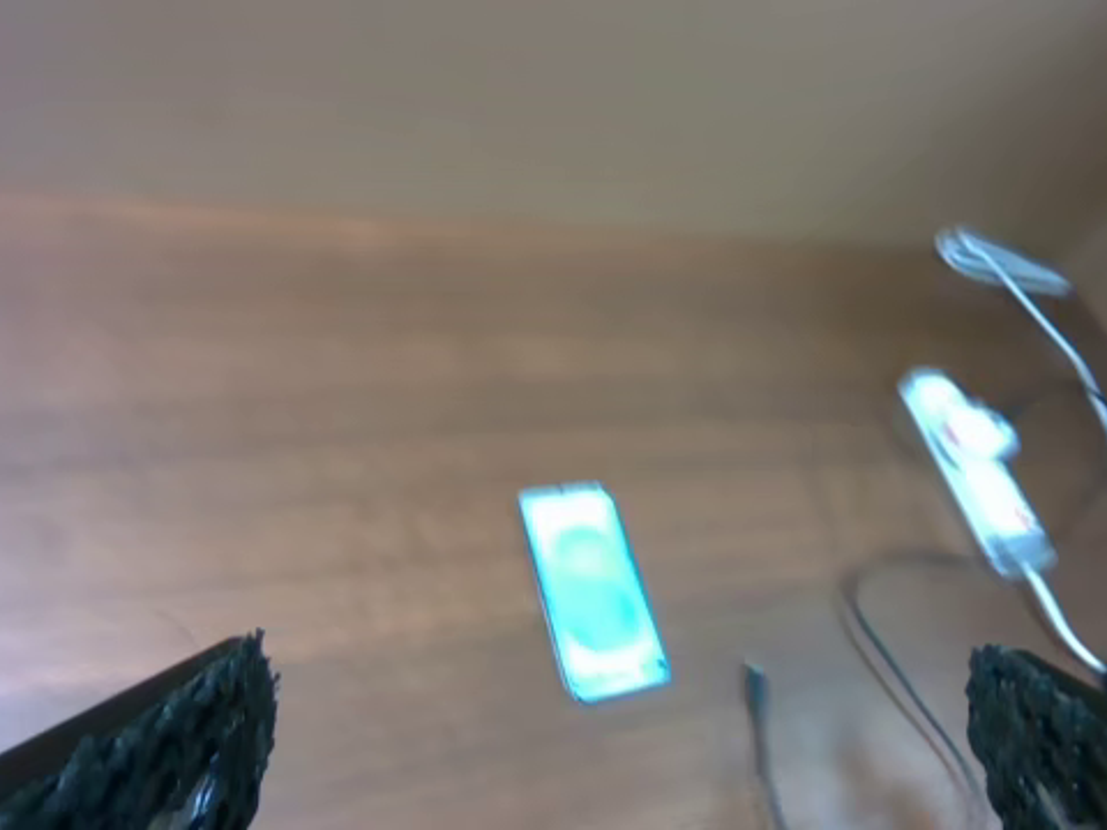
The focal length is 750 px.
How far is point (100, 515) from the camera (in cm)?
44.3
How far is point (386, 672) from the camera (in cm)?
44.8
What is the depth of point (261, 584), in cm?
45.3
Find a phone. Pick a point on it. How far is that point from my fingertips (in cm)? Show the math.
Where the fingertips would meet: pixel (628, 681), depth ≈ 9.5 cm
Phone: pixel (596, 602), depth ≈ 51.1 cm
Forward = object depth − fingertip depth = 51.1 − 9.5 = 41.6 cm
Right of the fingertips ≈ -2.6 cm
Down from the fingertips ≈ 9.3 cm
Total distance = √(forward² + right² + down²) = √(41.6² + (-2.6)² + 9.3²) = 42.7 cm
